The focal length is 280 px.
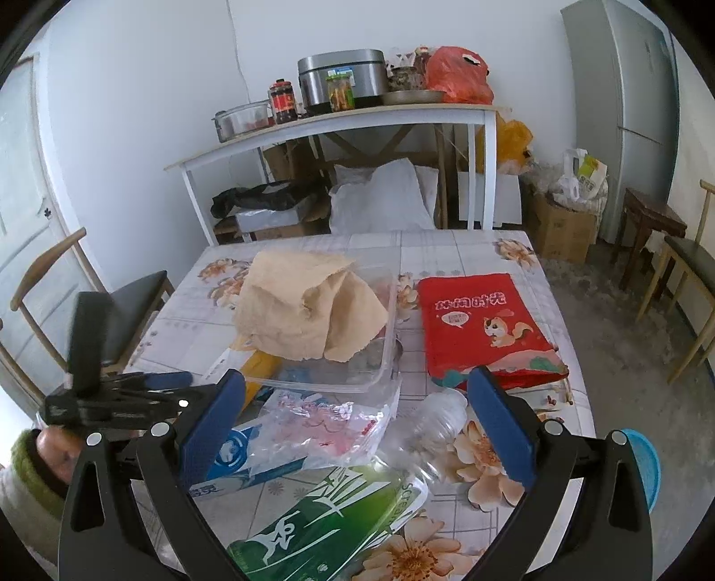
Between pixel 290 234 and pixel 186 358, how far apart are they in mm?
849

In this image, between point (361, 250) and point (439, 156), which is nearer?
point (361, 250)

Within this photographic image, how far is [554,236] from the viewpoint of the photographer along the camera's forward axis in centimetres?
106.0

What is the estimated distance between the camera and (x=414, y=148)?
169.5 centimetres

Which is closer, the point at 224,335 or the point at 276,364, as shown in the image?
the point at 276,364

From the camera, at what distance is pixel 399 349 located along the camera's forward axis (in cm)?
30.1

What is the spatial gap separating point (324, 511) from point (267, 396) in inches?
5.68

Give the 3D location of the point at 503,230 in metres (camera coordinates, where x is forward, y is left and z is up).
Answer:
(0.472, -0.292, 0.124)

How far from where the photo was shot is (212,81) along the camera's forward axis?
52.64 inches

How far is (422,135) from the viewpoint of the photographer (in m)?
1.617

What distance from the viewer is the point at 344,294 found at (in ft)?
0.727

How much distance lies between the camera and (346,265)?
0.220 meters

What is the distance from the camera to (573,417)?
18.2cm

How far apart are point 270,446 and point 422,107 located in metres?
0.678

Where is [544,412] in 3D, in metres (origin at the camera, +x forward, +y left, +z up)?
(0.196, -0.179, -0.111)

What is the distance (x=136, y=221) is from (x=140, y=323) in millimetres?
947

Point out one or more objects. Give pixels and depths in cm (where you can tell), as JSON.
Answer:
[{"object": "crumpled beige paper", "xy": [304, 308], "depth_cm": 21.3}, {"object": "red printed bag", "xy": [483, 330], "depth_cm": 28.9}, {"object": "clear plastic food tray", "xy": [358, 367]}, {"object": "flowered tablecloth", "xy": [505, 250], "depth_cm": 41.1}]

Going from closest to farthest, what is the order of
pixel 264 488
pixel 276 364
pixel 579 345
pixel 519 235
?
pixel 264 488 < pixel 276 364 < pixel 519 235 < pixel 579 345
